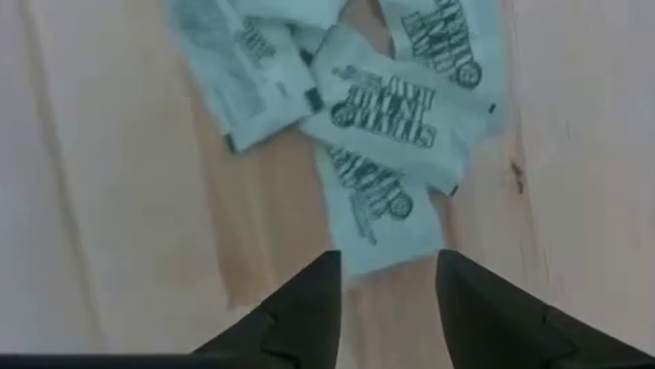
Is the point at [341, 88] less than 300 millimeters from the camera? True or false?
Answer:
true
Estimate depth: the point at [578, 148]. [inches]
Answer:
5.6 inches
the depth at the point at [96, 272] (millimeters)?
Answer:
146 millimeters
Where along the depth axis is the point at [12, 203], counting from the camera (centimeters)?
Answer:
14.6 centimeters
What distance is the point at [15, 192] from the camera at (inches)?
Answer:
5.7 inches
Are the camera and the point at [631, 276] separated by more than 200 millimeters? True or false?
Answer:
false
